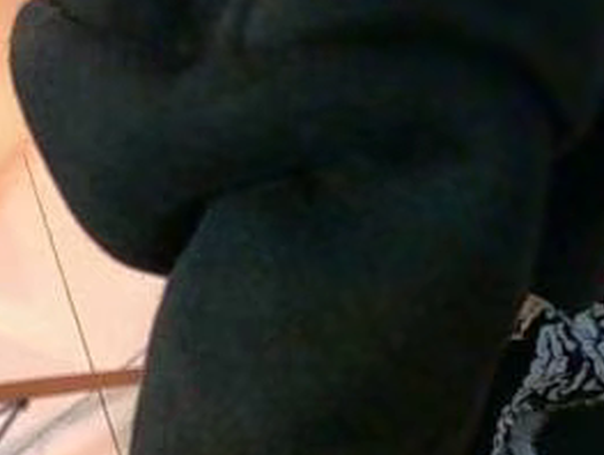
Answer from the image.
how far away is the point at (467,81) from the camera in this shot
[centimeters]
6.2 cm.

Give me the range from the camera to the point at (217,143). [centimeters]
6.9 cm.

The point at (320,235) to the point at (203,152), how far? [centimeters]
1.3 cm.

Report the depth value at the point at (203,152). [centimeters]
6.8 cm.

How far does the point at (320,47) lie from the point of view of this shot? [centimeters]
6.4 cm.

